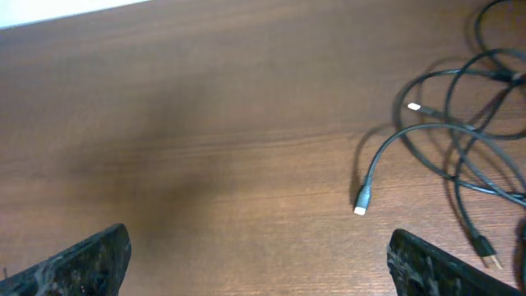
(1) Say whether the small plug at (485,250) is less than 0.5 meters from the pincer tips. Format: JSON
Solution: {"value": true}
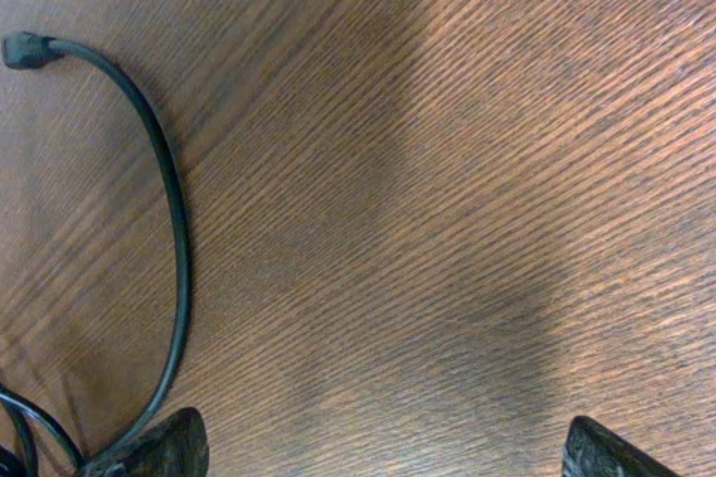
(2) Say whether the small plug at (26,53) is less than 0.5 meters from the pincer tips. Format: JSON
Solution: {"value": true}
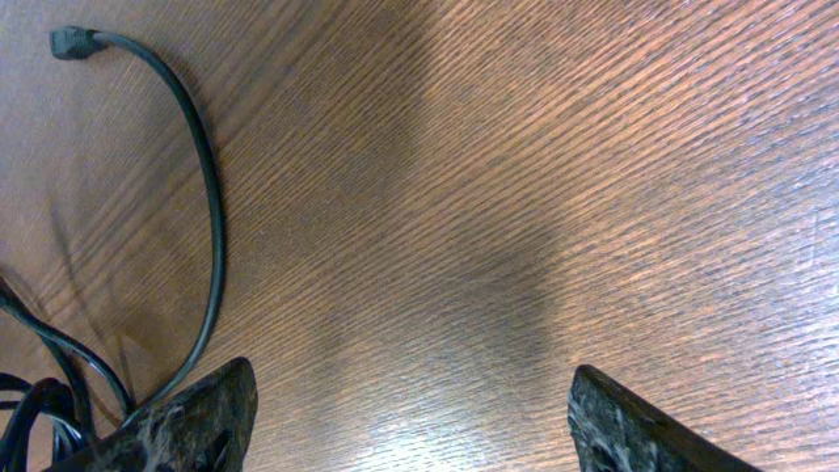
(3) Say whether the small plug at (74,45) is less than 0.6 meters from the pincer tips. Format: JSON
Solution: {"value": true}
